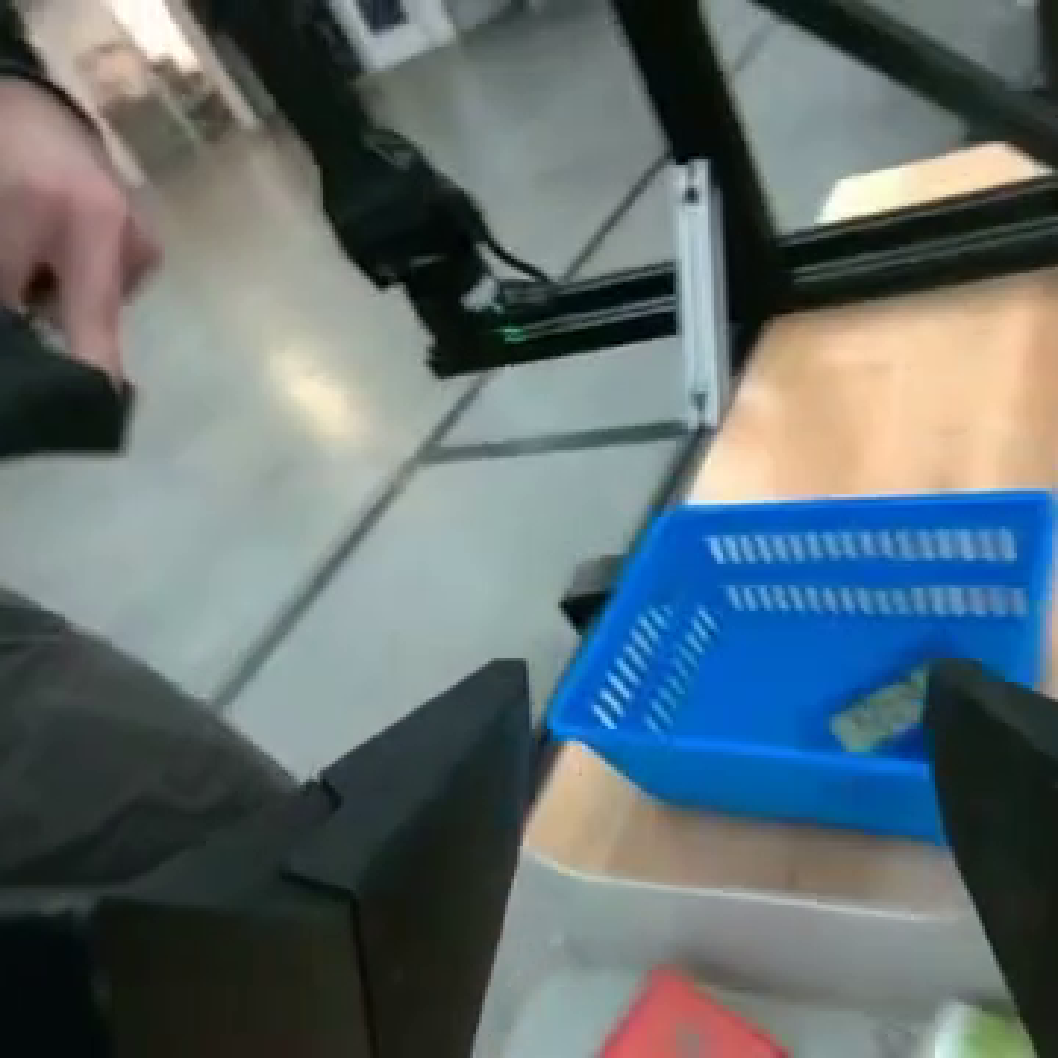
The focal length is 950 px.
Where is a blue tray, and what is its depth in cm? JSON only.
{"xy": [783, 603], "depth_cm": 38.2}
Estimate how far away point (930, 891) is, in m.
0.282
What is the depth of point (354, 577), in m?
2.338
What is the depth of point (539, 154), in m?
4.020
